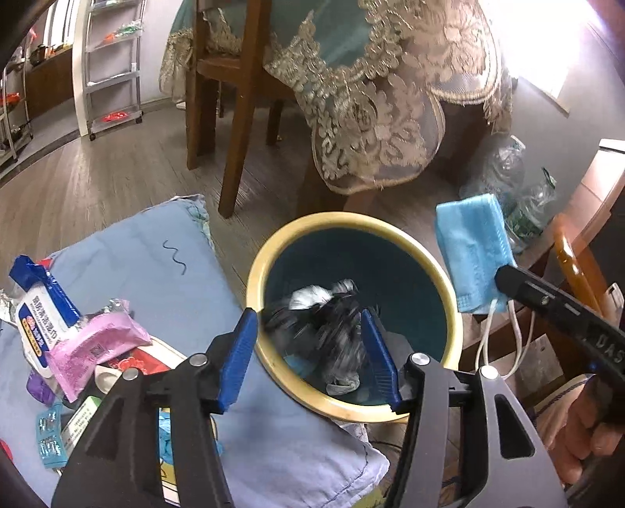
> How far does the camera sit from the spot at pixel (496,346)? Round it. Say it as you would aloud.
twenty-five centimetres
> How far does the spot at pixel (328,278) lie from the point of view of this shot? Round it. Say it as you would aloud.
thirty-nine centimetres
> Based on this photo, what's the distance between the spot at pixel (513,284) and the spot at pixel (328,278)? Round it. Say it as you would aloud.
thirty centimetres
> Identify whichever of the spot at pixel (312,132) and the spot at pixel (270,122) lies farther from the camera.
the spot at pixel (270,122)
> What's the depth of the spot at pixel (426,142) in this frame? Round it. Say it as you would aloud.
twenty-five centimetres
> Looking at this photo, would you say the spot at pixel (316,52) is nearer to the camera than the spot at pixel (513,284)? Return a boolean.
false
> Estimate the real-world distance between the spot at pixel (312,132) and the spot at pixel (496,346). Round it. Say it as you would aloud.
forty-three centimetres
